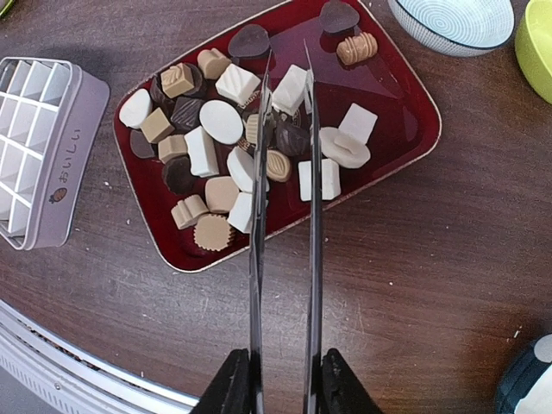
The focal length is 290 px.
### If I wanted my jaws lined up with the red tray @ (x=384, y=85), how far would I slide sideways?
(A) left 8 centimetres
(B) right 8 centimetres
B

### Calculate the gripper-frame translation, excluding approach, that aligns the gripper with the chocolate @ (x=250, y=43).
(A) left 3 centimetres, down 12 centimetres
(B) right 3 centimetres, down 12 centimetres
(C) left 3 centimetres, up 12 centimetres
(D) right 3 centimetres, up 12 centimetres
C

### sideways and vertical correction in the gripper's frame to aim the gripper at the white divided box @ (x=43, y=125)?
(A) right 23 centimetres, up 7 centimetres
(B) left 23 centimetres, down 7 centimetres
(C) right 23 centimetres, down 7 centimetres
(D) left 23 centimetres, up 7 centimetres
D

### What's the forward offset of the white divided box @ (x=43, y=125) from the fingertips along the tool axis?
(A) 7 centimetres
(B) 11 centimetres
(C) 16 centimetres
C

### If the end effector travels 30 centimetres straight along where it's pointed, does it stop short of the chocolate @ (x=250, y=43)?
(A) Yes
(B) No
B

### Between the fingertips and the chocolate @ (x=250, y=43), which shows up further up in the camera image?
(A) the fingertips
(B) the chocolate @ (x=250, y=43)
B

